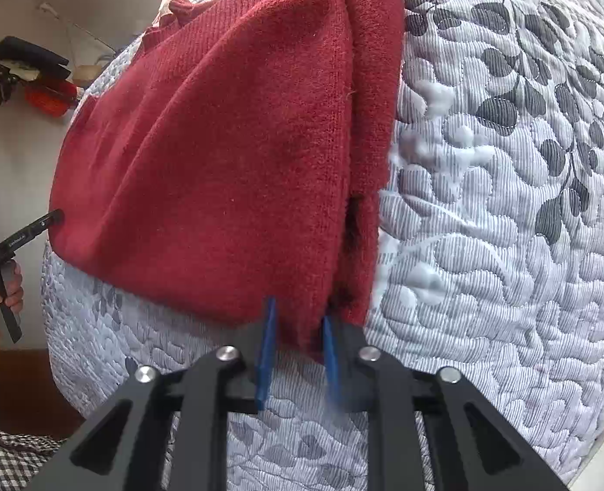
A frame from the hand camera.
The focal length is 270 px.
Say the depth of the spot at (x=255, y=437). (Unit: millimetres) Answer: 157 millimetres
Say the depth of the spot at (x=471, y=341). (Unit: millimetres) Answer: 114 millimetres
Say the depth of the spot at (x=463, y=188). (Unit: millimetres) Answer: 116 millimetres
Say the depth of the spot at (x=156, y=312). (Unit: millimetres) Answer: 195 millimetres
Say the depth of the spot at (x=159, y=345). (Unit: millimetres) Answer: 193 millimetres
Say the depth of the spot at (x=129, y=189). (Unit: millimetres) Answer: 167 millimetres
